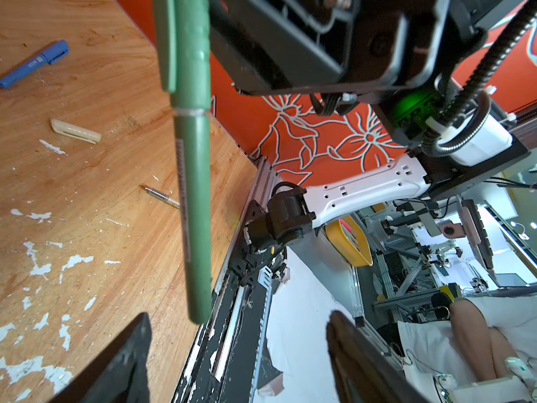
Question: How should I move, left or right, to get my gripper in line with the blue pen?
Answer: left

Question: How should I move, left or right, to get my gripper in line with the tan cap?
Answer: left

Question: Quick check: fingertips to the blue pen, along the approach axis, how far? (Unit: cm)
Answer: 29.0

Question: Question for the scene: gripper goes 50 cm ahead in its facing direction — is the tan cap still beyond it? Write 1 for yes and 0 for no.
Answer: 0

